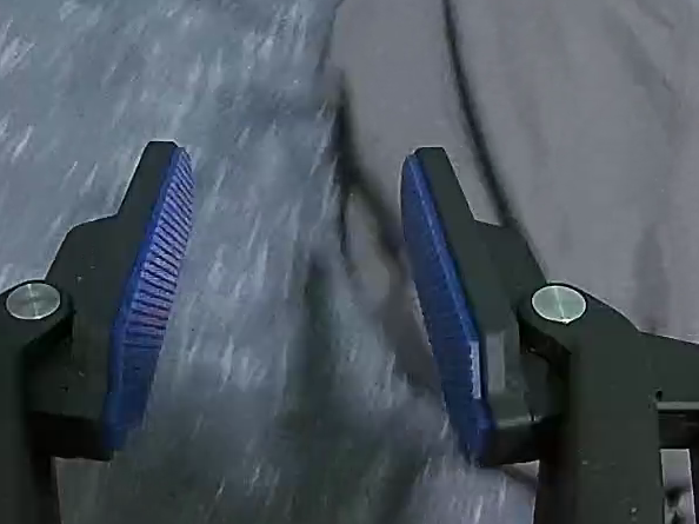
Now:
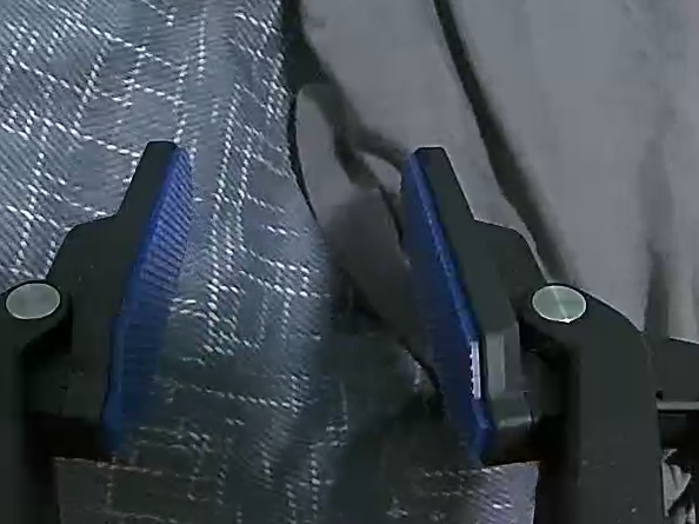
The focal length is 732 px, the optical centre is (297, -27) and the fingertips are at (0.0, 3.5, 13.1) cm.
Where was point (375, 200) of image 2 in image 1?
[403, 279]
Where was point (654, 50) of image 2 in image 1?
[660, 149]
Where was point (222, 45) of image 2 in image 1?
[286, 160]
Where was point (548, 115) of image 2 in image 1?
[561, 211]
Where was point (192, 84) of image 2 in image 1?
[262, 194]
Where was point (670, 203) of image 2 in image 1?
[666, 284]
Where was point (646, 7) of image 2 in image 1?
[654, 109]
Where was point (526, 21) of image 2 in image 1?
[545, 136]
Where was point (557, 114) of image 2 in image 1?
[568, 209]
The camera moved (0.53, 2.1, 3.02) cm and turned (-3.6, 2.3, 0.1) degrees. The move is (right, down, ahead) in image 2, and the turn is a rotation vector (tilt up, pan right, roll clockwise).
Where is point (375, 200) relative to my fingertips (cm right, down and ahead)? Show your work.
Same point in image 1: (403, 279)
Lens distortion: too large to triangulate
Estimated depth ≈ 14.6 cm
Right of the camera ≈ 1.6 cm
Down from the camera ≈ 4.7 cm
From the fingertips = (right, down, depth) - fingertips = (1.6, 4.7, 14.6) - (0.0, 3.5, 13.1) = (1.6, 1.2, 1.5) cm
Between the fingers? maybe
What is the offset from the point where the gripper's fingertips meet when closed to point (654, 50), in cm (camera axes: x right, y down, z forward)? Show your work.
Same point in image 1: (660, 149)
Lens distortion: too large to triangulate
Estimated depth ≈ 21.2 cm
Right of the camera ≈ 11.4 cm
Down from the camera ≈ 2.4 cm
From the fingertips = (right, down, depth) - fingertips = (11.4, 2.4, 21.2) - (0.0, 3.5, 13.1) = (11.4, -1.1, 8.1) cm
Between the fingers? no
